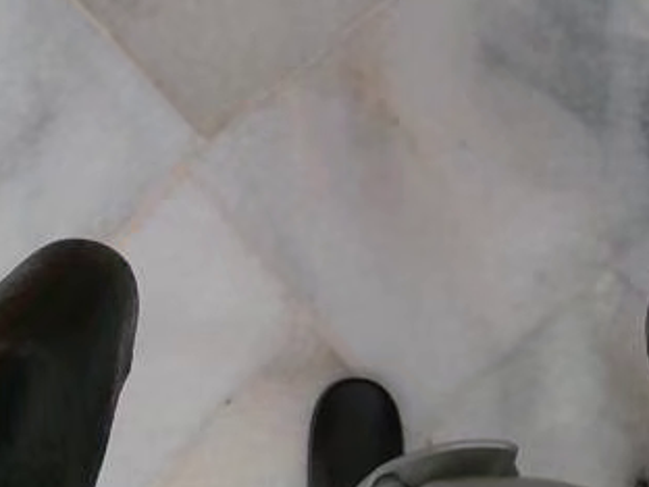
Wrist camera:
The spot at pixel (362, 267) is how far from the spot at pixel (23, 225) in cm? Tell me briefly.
About 26.0 cm.
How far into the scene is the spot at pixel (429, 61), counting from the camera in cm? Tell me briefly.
Estimated at 66.9 cm.
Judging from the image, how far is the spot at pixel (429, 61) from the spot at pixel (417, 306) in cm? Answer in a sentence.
I get 19.5 cm.
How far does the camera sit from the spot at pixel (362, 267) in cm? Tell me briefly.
Somewhere near 64.5 cm.
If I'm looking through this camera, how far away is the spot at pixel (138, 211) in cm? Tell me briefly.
About 64.6 cm from the camera.
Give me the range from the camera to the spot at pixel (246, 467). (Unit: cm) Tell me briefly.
Maybe 62.1 cm.
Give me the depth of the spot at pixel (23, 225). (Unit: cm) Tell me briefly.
Roughly 64.3 cm.
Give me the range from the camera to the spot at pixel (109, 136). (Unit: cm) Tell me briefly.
65.3 cm or so.
